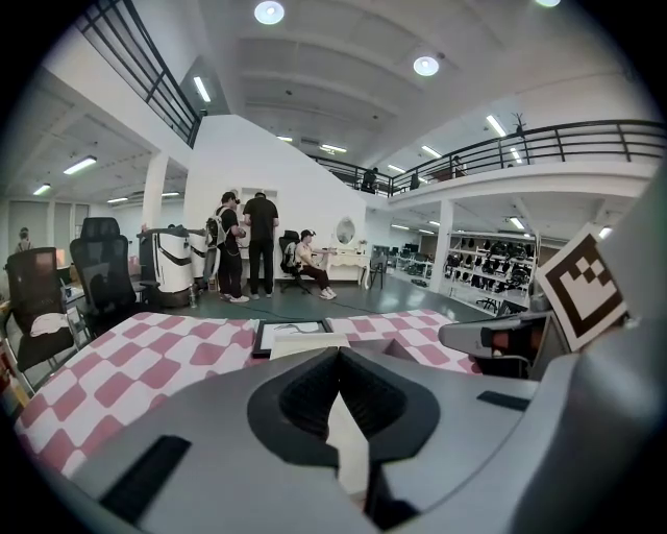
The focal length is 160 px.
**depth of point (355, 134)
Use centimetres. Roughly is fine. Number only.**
537

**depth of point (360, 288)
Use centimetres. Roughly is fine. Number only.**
352

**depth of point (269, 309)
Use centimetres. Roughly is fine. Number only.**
205

